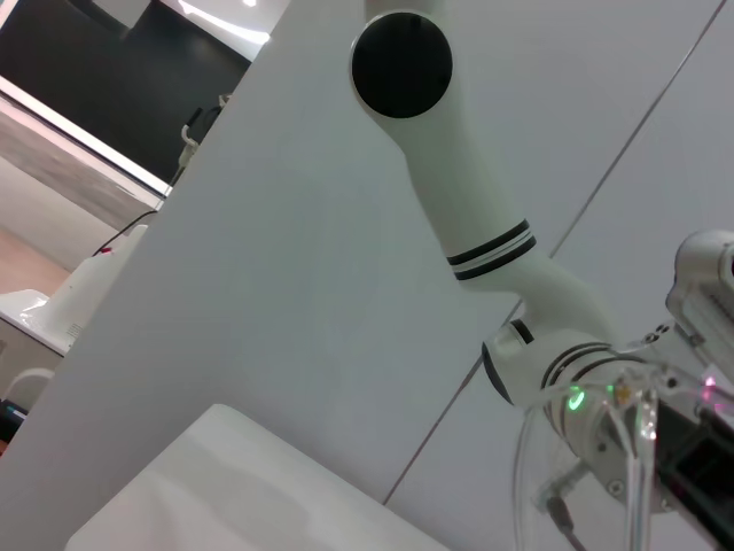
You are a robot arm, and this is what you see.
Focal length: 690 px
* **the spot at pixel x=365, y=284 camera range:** 29 inches.
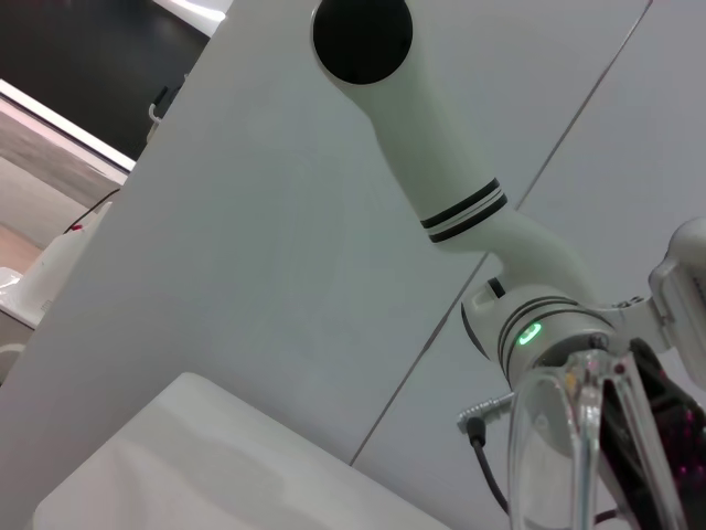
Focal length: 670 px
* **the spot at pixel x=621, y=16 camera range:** 27 inches.
